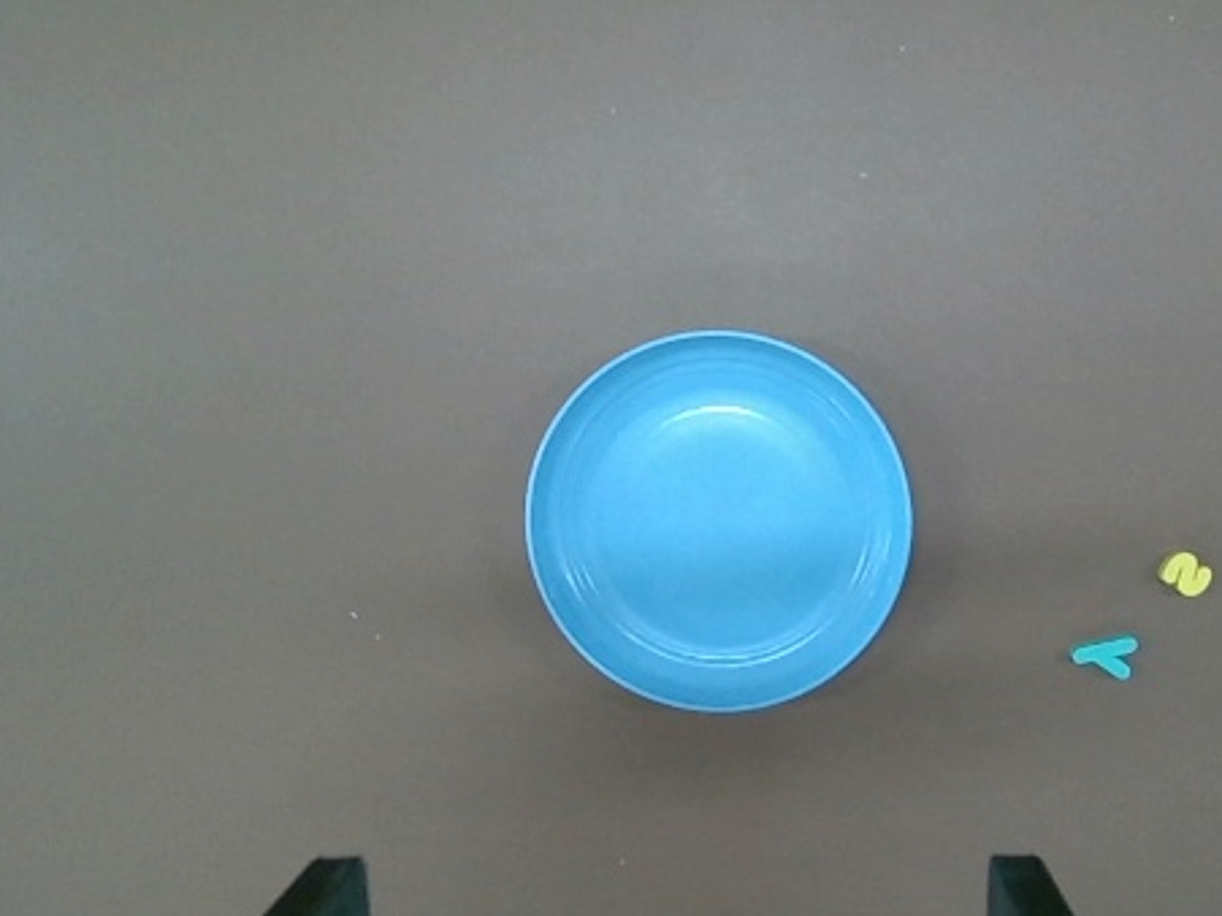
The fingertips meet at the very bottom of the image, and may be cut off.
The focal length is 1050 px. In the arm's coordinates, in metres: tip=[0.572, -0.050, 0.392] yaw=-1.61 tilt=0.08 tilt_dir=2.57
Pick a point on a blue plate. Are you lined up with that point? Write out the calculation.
Blue plate: pixel (719, 513)
Spot straight below the gripper: (757, 487)
Gap right in the picture ≈ -0.020 m
Gap up in the picture ≈ -0.014 m
Picture right, in the arm's axes = (cos(yaw), sin(yaw)) = (cos(-1.61), sin(-1.61)) = (-0.039, -0.999)
Picture up, in the arm's axes = (-sin(yaw), cos(yaw)) = (0.999, -0.039)
Move = gap right * picture right + gap up * picture up = -0.020 * (-0.039, -0.999) + (-0.014) * (0.999, -0.039) = (-0.013, 0.021) m
New position = tip + move = (0.572, -0.050) + (-0.013, 0.021) = (0.559, -0.029) m
Distance to move = sqrt((-0.013)^2 + 0.021^2) = 0.025 m
Lined up (within 0.02 m)? 0.025 >= 0.02, so no
